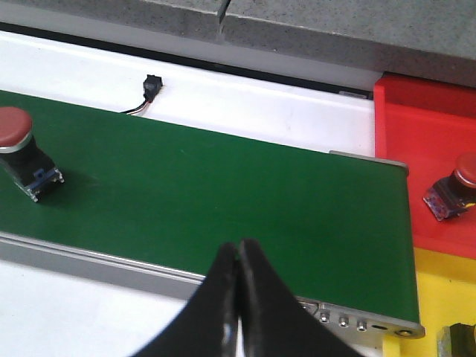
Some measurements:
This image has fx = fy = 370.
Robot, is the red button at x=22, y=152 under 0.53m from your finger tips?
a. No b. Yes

b.

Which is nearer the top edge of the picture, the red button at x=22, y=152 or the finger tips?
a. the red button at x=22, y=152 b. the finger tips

a.

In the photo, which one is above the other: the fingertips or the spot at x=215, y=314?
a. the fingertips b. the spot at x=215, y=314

a.

